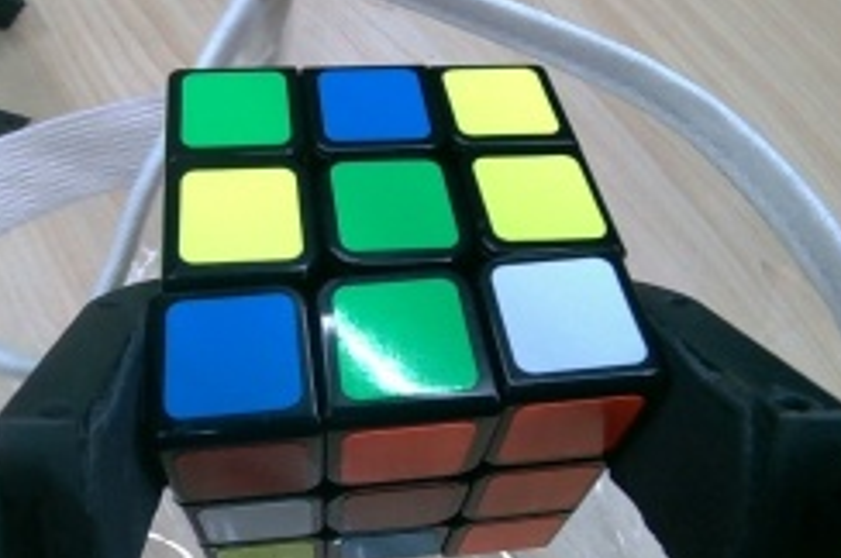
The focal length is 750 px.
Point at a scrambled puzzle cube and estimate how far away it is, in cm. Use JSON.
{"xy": [404, 373], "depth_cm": 8.1}
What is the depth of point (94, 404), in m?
0.069
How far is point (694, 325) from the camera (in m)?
0.084
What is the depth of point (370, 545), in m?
0.113
